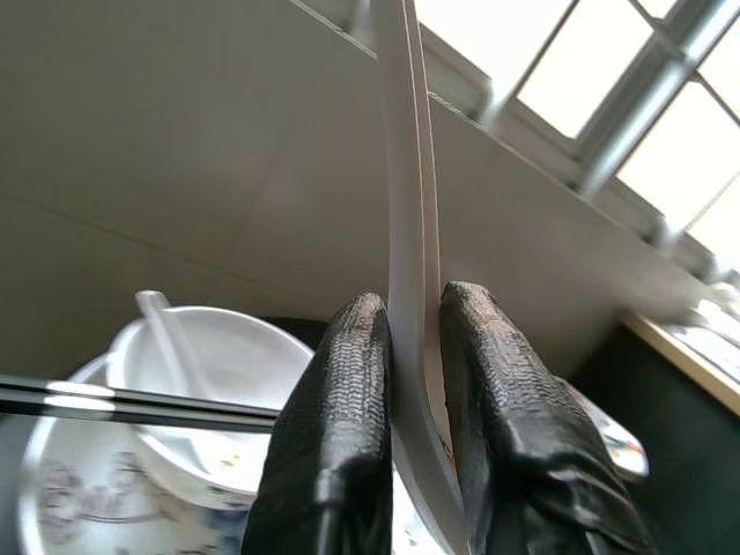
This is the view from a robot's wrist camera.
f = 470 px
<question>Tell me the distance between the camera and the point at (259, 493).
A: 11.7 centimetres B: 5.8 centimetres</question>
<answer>B</answer>
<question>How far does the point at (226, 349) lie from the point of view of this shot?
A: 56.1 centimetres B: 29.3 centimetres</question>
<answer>B</answer>
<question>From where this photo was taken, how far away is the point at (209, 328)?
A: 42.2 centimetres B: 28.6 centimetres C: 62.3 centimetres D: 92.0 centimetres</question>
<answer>B</answer>
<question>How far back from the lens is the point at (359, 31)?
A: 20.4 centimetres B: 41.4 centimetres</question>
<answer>B</answer>
